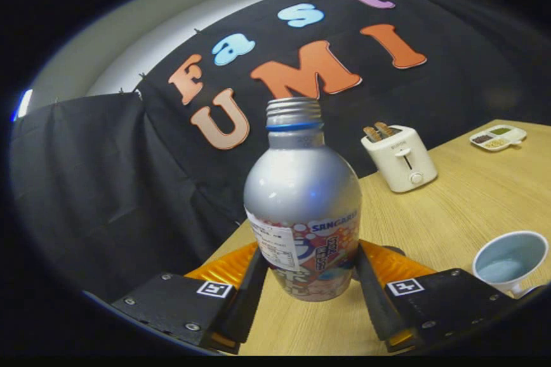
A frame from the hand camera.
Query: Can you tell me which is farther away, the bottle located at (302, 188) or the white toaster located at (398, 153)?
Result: The white toaster.
